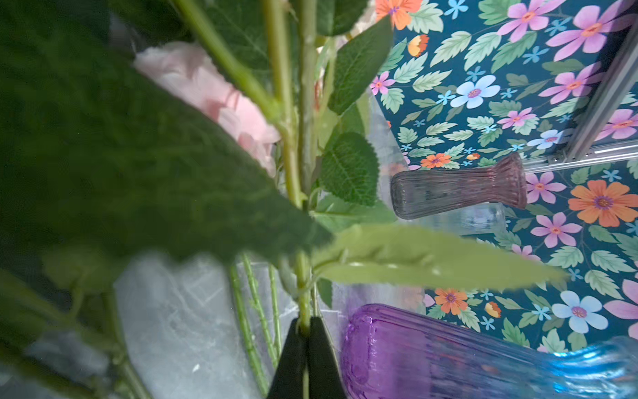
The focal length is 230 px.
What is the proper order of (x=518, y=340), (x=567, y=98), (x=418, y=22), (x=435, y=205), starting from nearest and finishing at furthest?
(x=418, y=22), (x=435, y=205), (x=567, y=98), (x=518, y=340)

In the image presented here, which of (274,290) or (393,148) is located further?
(393,148)

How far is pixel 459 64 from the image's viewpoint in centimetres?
46.1

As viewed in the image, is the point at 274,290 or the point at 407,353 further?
the point at 407,353

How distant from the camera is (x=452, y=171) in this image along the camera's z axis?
1.531ft

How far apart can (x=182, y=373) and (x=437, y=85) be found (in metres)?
0.596

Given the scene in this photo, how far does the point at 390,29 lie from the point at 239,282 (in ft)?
0.515

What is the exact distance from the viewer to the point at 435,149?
711 millimetres

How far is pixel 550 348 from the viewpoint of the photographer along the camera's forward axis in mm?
601

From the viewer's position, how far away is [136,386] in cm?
9.6

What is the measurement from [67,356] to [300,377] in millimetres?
89

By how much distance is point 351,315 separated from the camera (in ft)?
0.917

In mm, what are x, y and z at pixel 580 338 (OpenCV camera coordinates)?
(626, 311, 582)

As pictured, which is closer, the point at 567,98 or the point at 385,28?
the point at 385,28

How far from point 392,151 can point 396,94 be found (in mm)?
120

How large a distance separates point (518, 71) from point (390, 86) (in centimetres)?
24.1

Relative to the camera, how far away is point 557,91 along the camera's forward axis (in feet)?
1.657

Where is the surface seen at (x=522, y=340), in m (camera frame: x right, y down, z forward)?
(0.535, 0.346, 0.630)

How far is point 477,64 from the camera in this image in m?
0.460

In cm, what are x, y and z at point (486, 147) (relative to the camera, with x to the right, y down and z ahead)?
(48.4, -14.2, 68.7)

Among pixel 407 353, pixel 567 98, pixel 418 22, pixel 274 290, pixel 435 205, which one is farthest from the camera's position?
pixel 567 98

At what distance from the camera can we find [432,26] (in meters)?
0.400

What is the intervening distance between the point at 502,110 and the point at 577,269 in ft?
1.424
